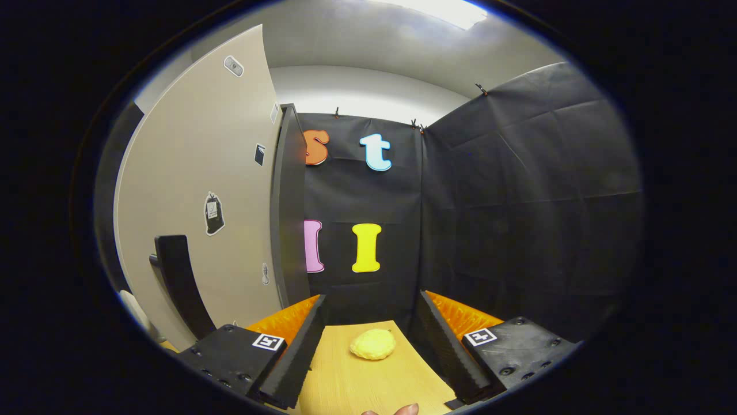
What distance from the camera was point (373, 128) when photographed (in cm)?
88.6

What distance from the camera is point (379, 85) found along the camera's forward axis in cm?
102.0

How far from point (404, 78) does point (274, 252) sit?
1.59 metres

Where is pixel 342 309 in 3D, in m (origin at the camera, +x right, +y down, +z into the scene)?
(-0.141, 0.549, 0.796)

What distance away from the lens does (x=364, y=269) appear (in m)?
0.83

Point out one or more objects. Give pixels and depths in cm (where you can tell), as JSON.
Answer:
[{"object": "small yellow coaster", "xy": [372, 344], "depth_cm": 42.5}, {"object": "cabinet door", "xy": [190, 189]}, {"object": "wooden table", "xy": [357, 385]}]

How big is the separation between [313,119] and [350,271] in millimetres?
869

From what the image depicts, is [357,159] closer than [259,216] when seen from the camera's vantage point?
No

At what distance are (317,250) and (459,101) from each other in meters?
1.70

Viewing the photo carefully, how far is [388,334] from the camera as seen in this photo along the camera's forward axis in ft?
1.63

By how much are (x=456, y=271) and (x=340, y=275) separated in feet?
1.69

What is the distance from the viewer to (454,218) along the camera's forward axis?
699 millimetres

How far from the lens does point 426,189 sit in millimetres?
878

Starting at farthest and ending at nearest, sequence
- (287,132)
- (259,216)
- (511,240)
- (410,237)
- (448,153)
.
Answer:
(410,237) > (448,153) > (511,240) > (287,132) > (259,216)

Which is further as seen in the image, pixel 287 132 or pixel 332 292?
pixel 332 292

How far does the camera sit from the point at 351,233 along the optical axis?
2.717 ft

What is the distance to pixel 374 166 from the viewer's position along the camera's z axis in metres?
0.86

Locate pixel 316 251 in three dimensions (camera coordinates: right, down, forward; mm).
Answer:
(-243, 201, 785)
